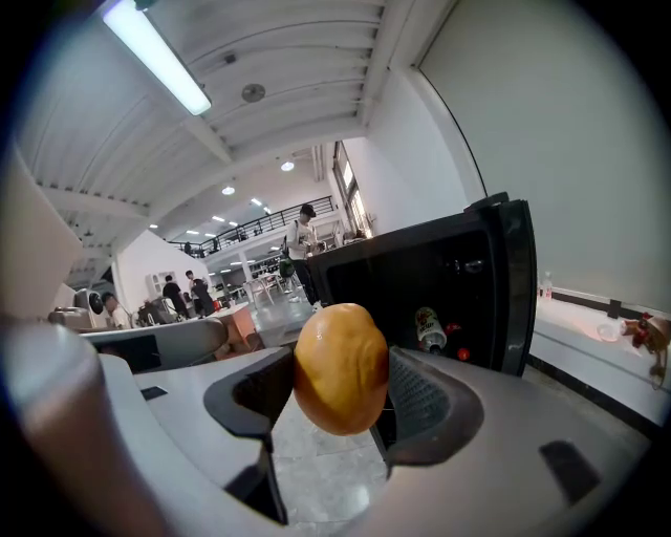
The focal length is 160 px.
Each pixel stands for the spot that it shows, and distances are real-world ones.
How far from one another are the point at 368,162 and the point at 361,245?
2.990m

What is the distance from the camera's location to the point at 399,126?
1343 mm

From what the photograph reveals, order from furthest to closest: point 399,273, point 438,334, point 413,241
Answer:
1. point 399,273
2. point 438,334
3. point 413,241

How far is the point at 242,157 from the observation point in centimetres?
185.3

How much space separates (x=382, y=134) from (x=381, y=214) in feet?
4.508

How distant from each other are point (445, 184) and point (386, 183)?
4.098 feet

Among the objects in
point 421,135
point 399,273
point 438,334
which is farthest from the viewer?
point 421,135

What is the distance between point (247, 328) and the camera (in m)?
2.110

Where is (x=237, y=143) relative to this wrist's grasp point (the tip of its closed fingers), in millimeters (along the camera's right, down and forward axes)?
(-1470, -1918, 1633)

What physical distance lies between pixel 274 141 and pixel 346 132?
1124 mm

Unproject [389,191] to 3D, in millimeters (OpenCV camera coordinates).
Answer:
(787, -1189, 2211)

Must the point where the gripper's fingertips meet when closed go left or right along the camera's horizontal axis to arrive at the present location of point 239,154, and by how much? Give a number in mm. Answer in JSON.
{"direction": "left", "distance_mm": 1448}

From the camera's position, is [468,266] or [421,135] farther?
[421,135]

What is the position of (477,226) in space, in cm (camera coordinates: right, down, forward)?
(24.5, -7.6, 22.0)

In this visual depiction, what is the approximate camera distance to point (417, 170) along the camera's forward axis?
1.405m

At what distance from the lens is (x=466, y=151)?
916 millimetres

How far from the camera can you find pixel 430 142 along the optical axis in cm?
106.6

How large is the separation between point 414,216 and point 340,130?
1.791 metres

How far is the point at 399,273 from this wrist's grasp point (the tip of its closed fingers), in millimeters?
565

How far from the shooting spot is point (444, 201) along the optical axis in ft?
3.983

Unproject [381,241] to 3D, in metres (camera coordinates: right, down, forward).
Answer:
(0.083, -0.053, 0.295)

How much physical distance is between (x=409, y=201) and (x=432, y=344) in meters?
1.847

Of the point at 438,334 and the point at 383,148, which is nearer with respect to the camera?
the point at 438,334

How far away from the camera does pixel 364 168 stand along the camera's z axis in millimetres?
2828

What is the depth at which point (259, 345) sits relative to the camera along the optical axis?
87.31 inches

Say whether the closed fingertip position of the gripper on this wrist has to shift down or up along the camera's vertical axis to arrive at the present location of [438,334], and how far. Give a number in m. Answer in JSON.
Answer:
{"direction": "down", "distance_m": 0.144}

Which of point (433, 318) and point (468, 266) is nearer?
point (468, 266)
